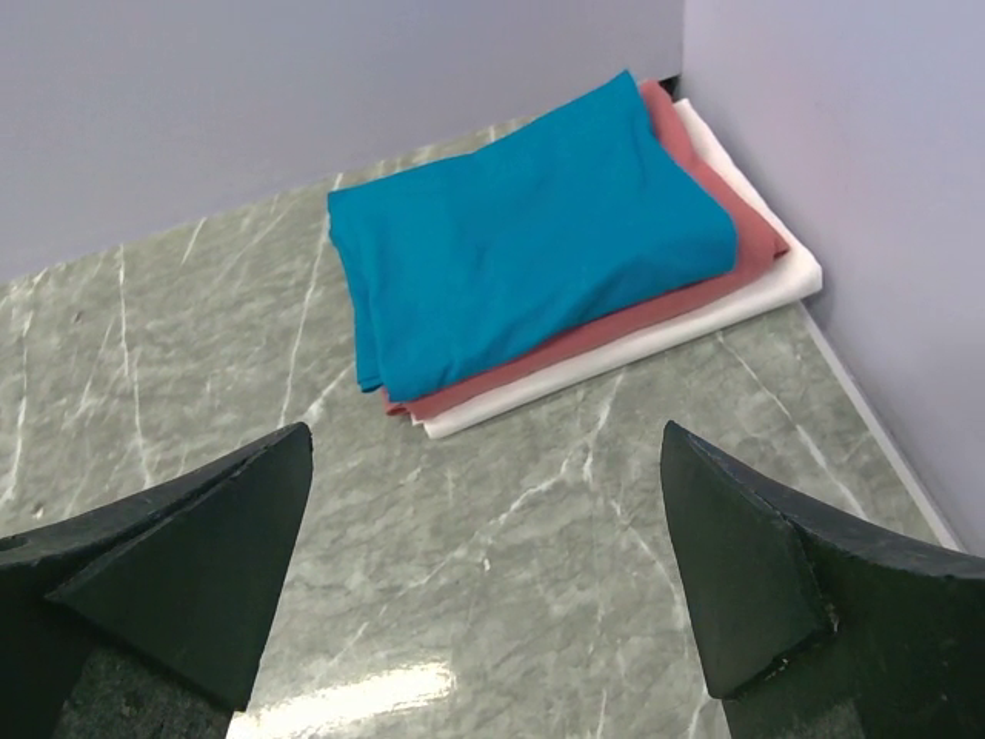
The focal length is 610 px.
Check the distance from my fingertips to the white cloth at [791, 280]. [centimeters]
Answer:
35.6 centimetres
